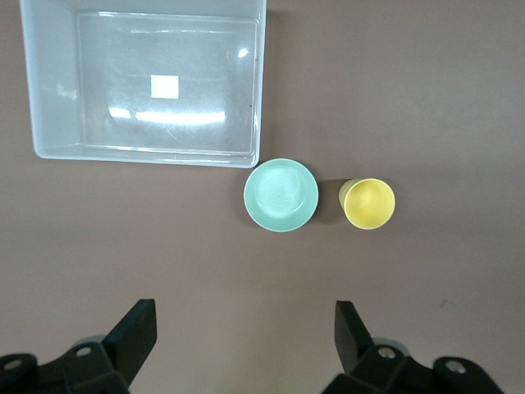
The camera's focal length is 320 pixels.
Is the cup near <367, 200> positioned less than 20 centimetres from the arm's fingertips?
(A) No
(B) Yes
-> (A)
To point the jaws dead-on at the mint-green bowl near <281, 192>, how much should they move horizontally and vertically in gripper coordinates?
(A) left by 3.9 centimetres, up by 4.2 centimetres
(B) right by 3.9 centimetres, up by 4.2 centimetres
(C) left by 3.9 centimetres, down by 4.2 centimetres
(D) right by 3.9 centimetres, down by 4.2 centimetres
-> (B)
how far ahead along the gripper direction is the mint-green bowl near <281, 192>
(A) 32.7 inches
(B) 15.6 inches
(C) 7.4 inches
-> (B)
